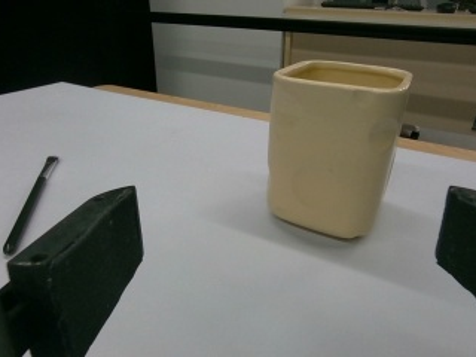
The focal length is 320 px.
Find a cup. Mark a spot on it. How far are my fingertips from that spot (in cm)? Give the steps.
Where the fingertips would meet: at (285, 197), depth ~ 11.2 cm
Cup: at (335, 145), depth ~ 19.5 cm
Ahead = object depth - fingertip depth = 19.5 - 11.2 = 8.3 cm
Right of the fingertips ~ 3.7 cm
Down from the fingertips ~ -2.6 cm
Total distance = sqrt(ahead**2 + right**2 + down**2) = sqrt(8.3**2 + 3.7**2 + (-2.6)**2) = 9.5 cm
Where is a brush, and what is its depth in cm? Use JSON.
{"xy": [29, 203], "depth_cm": 25.5}
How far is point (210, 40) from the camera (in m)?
1.577
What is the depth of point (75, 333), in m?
0.062
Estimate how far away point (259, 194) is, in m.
0.283
